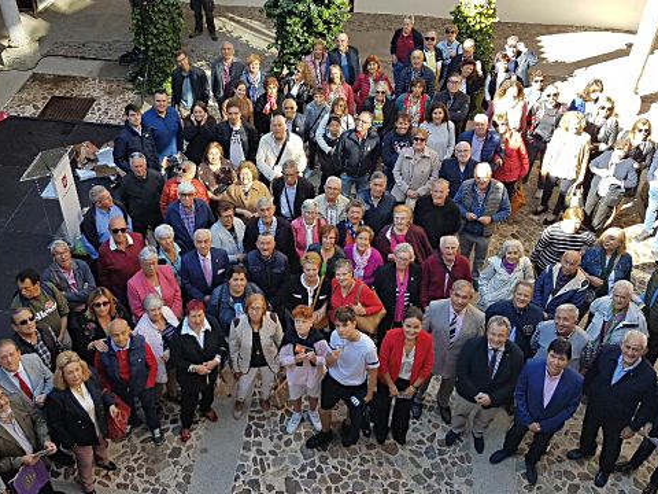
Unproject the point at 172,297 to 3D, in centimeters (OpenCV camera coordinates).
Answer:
(-167, 53, 765)

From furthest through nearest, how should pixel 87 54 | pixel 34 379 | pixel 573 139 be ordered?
1. pixel 87 54
2. pixel 573 139
3. pixel 34 379

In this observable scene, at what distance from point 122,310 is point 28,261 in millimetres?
3336

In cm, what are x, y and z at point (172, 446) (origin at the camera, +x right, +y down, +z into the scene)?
(-172, 218, 783)

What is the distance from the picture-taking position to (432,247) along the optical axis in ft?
29.1

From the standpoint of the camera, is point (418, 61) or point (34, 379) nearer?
point (34, 379)

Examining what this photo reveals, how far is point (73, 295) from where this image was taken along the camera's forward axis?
299 inches

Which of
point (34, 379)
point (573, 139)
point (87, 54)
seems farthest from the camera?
point (87, 54)

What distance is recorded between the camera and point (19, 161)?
475 inches

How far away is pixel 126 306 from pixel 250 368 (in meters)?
1.64

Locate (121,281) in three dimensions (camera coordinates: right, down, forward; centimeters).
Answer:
(-230, 39, 792)

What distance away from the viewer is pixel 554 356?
663 centimetres

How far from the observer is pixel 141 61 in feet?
45.6

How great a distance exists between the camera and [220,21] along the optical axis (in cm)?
1693

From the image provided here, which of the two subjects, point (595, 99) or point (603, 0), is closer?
point (595, 99)

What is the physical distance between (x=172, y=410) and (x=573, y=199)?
20.6ft

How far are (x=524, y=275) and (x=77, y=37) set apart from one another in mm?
12306

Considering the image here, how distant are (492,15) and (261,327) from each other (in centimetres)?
804

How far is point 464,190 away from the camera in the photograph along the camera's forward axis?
896cm

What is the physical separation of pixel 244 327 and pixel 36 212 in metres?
5.40

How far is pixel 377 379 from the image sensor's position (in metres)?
7.29

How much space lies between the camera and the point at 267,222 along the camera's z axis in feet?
27.0
